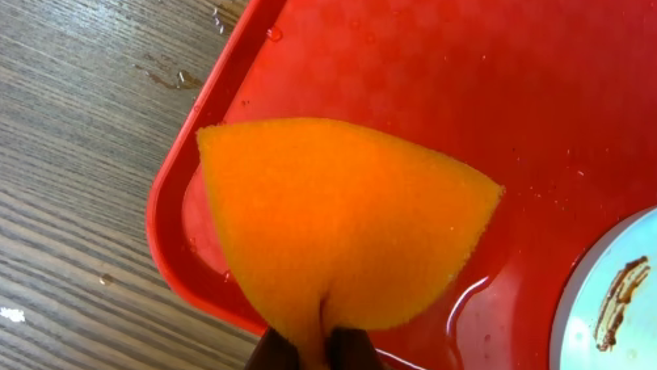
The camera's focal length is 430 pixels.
(1) does the camera sit more than 40 centimeters from pixel (594, 19)
Yes or no?
Solution: No
(2) How far from pixel (572, 310) is pixel (594, 19)?
Solution: Around 16.9 centimeters
(3) Depth estimate for pixel (615, 150), please.
Solution: Around 25.6 centimeters
(4) For this image, determine the depth of pixel (353, 112).
Solution: Around 22.3 centimeters
(5) What is the distance between the camera and pixel (384, 43)?
Solution: Around 22.3 centimeters
(6) Next, the distance between pixel (384, 43) and pixel (636, 159).
Solution: Around 17.1 centimeters
